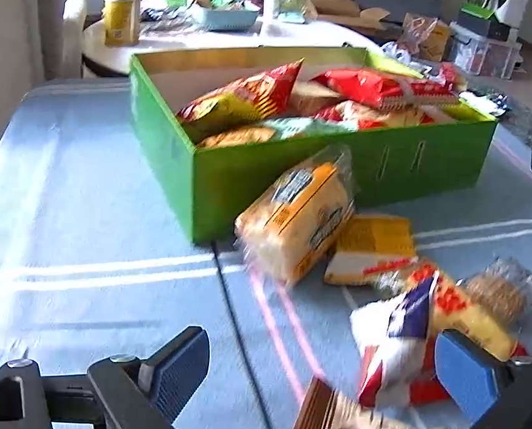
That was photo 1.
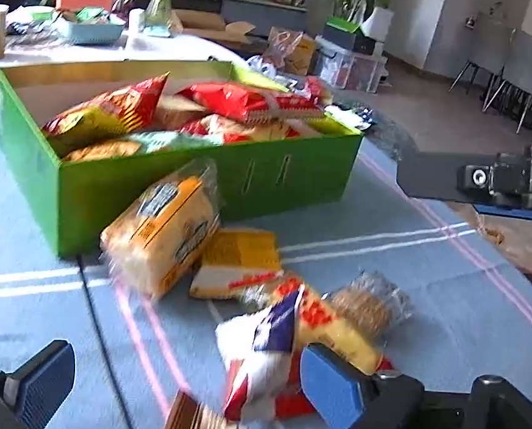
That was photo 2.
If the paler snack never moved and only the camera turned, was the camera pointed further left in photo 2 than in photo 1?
no

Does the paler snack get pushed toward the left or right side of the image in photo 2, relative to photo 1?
left

